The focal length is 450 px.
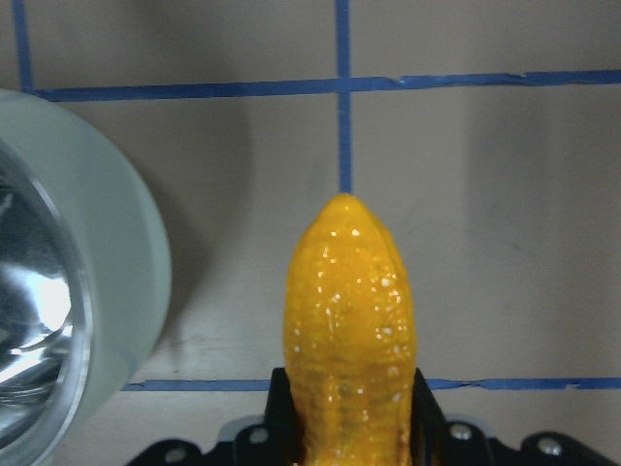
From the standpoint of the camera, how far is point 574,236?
0.341 metres

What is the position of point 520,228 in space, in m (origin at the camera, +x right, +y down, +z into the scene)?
(0.156, -0.001, 0.342)

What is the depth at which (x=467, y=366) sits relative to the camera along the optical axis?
1.191 feet

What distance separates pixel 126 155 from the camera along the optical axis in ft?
1.136

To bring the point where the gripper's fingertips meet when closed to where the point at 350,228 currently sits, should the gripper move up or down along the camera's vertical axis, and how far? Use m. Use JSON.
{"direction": "up", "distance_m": 0.060}

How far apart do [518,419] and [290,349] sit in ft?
1.051

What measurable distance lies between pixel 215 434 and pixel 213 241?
0.552 ft

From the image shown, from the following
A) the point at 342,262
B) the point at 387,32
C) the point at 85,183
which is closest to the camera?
the point at 342,262

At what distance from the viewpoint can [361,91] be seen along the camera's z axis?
0.331 m

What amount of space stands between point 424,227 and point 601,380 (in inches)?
7.56

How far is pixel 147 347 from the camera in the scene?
1.049 ft

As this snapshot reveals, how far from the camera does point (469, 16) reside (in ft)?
1.049

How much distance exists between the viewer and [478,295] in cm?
35.3

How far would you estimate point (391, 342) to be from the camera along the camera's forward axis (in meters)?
0.122

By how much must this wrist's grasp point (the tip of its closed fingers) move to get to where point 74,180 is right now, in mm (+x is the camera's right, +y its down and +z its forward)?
(-141, -87, 82)

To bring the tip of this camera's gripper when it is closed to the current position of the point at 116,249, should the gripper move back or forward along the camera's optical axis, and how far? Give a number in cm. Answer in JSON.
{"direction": "forward", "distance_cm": 9.9}

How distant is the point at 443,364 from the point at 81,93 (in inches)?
13.95

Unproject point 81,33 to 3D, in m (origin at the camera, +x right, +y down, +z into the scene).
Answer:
(-0.175, -0.146, 0.332)

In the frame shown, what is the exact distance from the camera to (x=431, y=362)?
364mm

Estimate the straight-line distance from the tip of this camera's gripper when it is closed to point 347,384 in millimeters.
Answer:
44

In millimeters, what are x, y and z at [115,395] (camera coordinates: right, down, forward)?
(-171, 141, 381)

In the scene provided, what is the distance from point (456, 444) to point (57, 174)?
22.3cm

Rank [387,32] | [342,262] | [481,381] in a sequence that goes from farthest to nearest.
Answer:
1. [481,381]
2. [387,32]
3. [342,262]

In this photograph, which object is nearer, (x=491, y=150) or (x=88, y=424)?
(x=491, y=150)

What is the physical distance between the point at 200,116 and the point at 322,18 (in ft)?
0.376

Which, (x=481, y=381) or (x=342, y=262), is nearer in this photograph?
(x=342, y=262)

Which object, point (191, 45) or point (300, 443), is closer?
point (300, 443)
